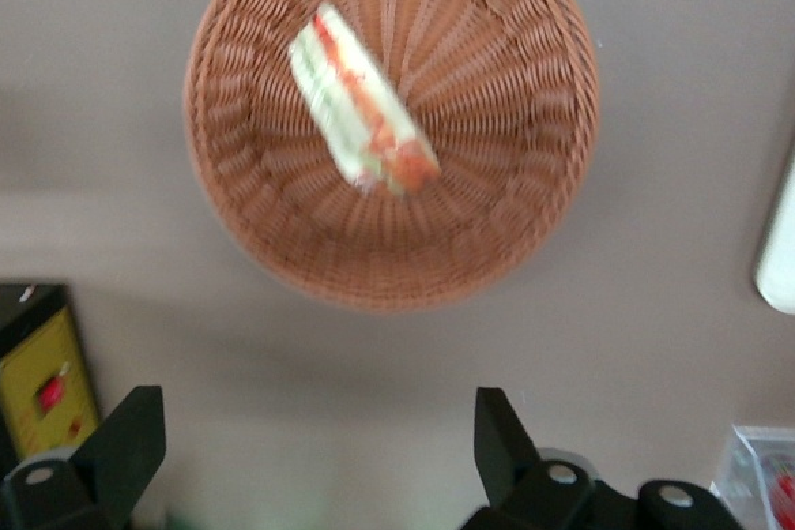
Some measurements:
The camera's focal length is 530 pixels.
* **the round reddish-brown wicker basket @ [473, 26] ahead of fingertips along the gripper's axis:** 255 mm
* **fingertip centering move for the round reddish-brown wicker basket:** 95 mm to the right, 159 mm up
